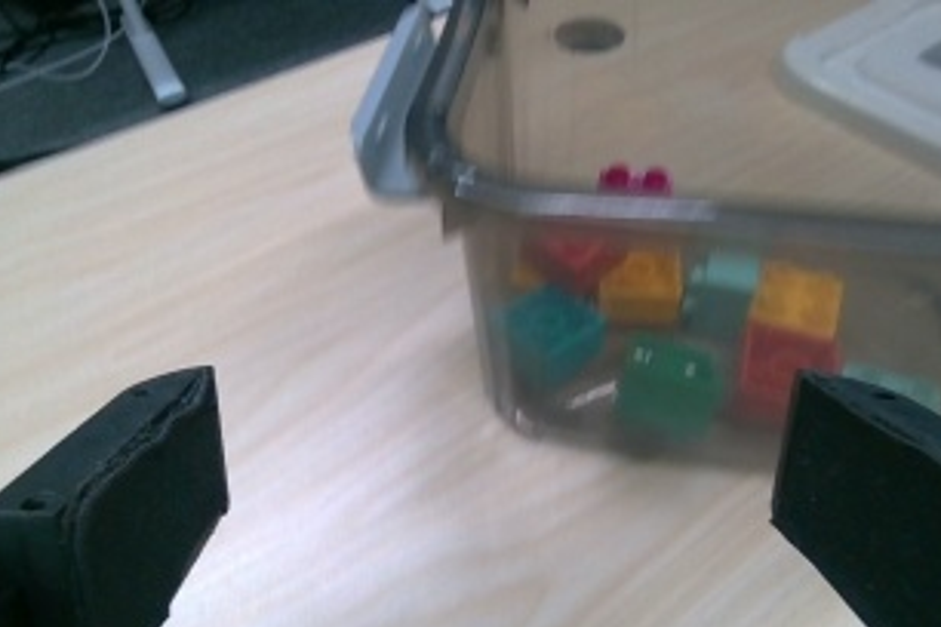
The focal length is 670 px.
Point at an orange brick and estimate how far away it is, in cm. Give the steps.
Position in the image: (641, 287)
Edges: (601, 288), (681, 288)
Apparent span = 681 − 601 = 80 px
Physical span ≈ 2.0 cm
Distance = focal length × physical span / apparent span = 670 × 2.0 / 80 = 16.8 cm
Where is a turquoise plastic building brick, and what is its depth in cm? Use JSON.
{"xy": [555, 327], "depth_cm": 19.6}
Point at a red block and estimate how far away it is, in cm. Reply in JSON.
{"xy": [782, 351], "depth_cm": 18.0}
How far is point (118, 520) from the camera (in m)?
0.07
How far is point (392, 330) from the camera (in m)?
0.30
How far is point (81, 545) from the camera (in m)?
0.06
